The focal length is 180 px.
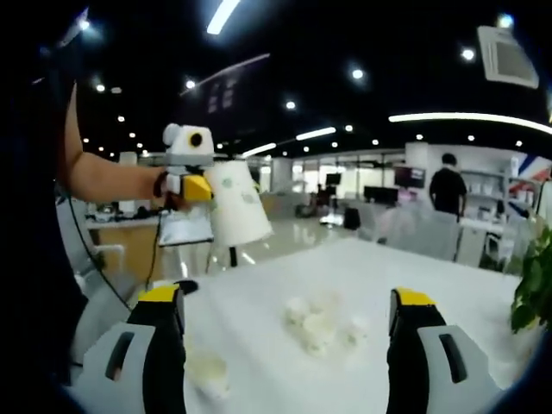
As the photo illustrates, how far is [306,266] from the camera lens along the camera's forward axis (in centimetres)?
77.8

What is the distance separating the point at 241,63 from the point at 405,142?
5214 mm

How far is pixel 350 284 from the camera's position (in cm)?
61.1

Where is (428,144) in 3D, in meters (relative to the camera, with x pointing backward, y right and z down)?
(-3.527, 3.788, -1.731)

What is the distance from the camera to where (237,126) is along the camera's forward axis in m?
0.62

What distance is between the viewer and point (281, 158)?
234.99 inches

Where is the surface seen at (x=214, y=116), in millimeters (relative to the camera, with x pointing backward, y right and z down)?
(-665, -302, -399)

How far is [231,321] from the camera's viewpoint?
0.41 metres

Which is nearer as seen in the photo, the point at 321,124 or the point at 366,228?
the point at 366,228

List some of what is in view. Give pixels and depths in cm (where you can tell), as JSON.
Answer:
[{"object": "white table", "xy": [414, 267], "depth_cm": 68.4}, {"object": "plant", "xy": [534, 289]}, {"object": "cup", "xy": [238, 203], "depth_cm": 17.5}]

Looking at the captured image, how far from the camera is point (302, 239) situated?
4106 millimetres

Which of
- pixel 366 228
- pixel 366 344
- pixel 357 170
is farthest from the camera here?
pixel 357 170

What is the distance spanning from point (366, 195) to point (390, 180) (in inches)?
39.69

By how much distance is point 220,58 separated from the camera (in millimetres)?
1687

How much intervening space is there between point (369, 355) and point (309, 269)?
48.3cm

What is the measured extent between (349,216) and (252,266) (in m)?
4.28

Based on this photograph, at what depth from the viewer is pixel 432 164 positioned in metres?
3.50
